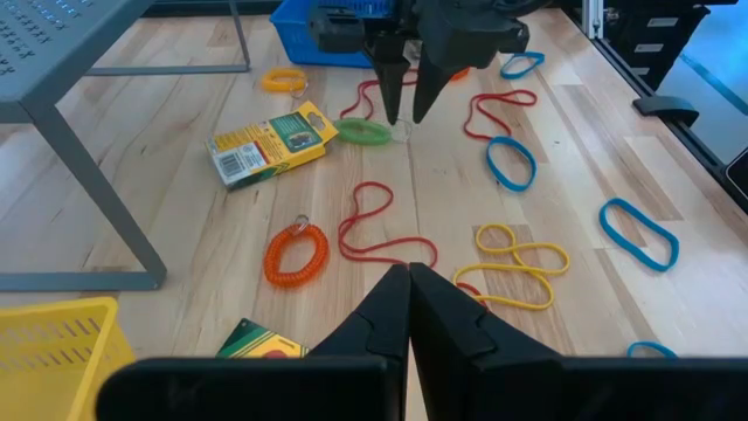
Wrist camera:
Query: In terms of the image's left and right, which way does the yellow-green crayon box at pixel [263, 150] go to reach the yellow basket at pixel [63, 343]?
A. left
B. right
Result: A
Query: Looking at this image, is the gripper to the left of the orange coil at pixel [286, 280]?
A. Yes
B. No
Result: B
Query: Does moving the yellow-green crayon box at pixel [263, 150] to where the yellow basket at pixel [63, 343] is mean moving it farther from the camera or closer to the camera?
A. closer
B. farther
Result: A
